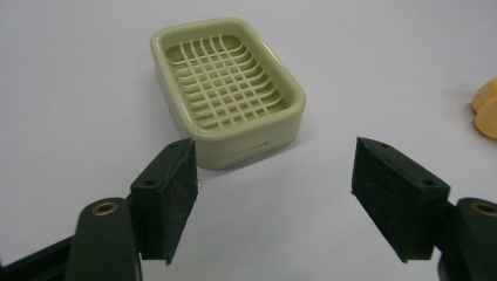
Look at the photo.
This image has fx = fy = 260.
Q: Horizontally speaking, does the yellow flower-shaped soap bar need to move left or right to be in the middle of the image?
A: Left
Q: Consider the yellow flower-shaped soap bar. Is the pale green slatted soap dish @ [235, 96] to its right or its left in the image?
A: Left
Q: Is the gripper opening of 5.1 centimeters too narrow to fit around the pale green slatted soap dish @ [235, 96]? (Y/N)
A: Y
